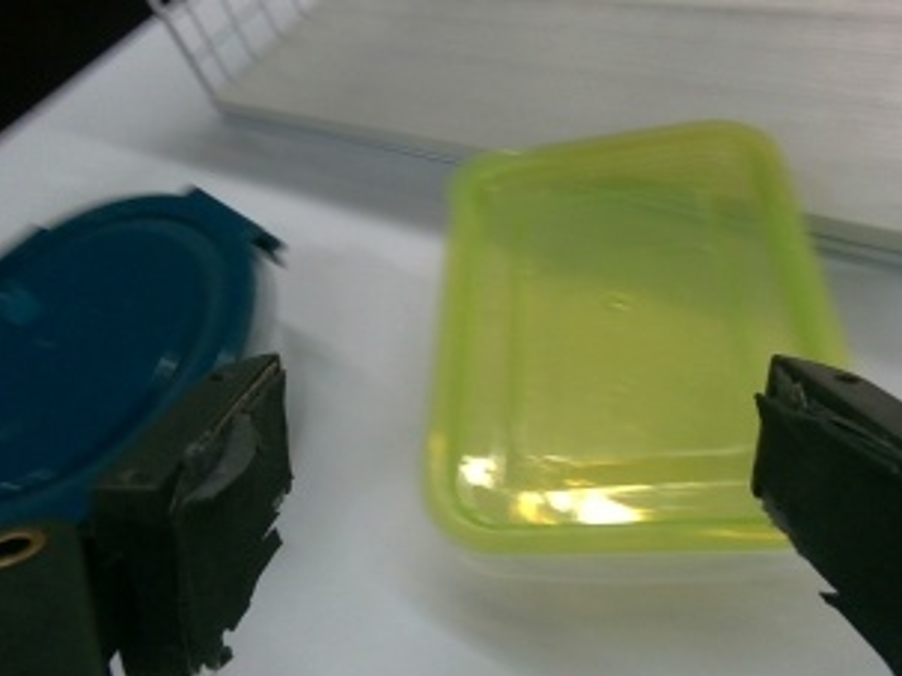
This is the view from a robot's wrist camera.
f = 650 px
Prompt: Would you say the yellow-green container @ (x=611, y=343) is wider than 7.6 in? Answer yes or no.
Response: No.

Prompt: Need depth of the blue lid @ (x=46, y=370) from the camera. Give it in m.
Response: 0.212 m.

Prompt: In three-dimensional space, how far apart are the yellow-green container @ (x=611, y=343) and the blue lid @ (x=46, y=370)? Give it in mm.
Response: 184 mm.

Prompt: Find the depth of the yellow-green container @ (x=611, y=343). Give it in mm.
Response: 204 mm.

